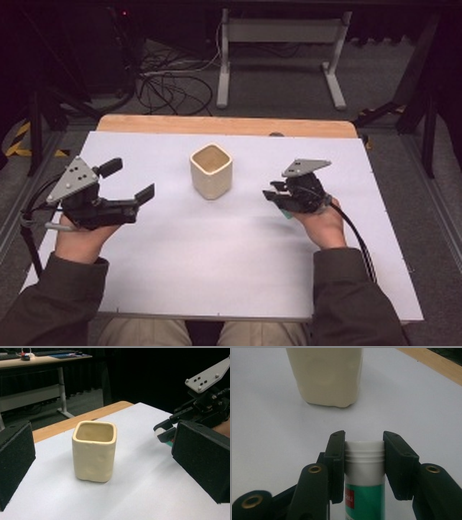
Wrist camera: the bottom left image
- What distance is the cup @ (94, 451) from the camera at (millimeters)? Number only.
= 284
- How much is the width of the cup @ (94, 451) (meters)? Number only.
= 0.078
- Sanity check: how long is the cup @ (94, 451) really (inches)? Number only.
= 4.9
